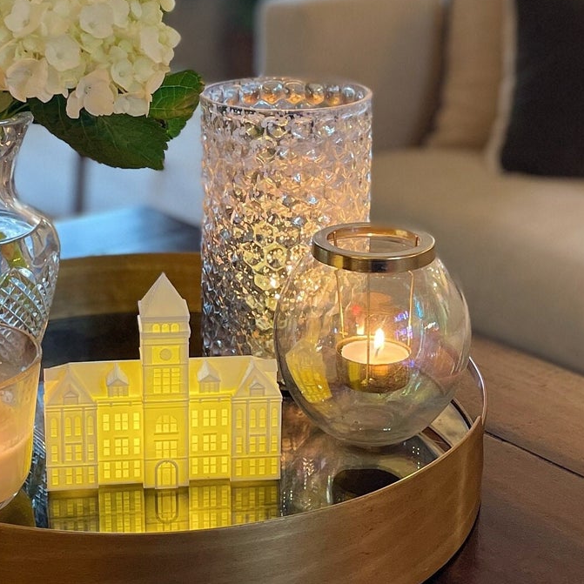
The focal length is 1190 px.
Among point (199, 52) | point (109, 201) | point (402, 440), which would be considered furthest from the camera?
point (199, 52)

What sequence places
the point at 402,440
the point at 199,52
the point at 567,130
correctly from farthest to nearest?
the point at 199,52 → the point at 567,130 → the point at 402,440

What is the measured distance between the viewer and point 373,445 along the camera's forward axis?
0.88m

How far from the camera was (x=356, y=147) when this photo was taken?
986mm

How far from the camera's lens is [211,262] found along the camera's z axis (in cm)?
103

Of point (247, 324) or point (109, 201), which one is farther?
point (109, 201)

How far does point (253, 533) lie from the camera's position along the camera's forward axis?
701 mm

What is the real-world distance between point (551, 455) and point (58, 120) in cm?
45

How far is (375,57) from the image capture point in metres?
1.94

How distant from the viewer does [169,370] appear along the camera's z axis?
2.60 ft

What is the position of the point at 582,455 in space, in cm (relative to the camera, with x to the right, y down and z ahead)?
(22, 12, 95)

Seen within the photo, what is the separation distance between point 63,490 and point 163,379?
0.11m

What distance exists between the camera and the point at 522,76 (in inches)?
71.3

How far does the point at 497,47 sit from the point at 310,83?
975mm

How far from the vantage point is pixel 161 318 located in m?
0.78

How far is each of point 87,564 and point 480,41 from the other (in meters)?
1.45

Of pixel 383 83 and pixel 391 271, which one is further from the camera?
pixel 383 83

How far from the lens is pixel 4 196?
914 millimetres

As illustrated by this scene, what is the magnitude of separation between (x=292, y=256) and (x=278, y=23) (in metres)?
1.01

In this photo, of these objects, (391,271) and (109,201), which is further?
(109,201)

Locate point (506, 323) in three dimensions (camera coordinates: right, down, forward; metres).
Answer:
(0.29, 0.04, 1.64)

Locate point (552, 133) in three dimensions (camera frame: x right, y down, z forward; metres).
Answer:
(0.38, -0.24, 1.78)

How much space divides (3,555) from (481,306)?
1074 millimetres
